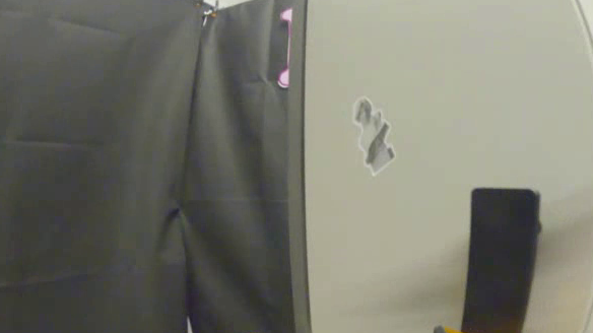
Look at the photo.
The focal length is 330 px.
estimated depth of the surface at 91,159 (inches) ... 21.6
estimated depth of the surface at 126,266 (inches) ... 23.3
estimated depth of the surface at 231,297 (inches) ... 28.0
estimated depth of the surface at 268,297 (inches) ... 27.0
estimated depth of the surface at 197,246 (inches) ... 29.4
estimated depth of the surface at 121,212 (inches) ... 23.7
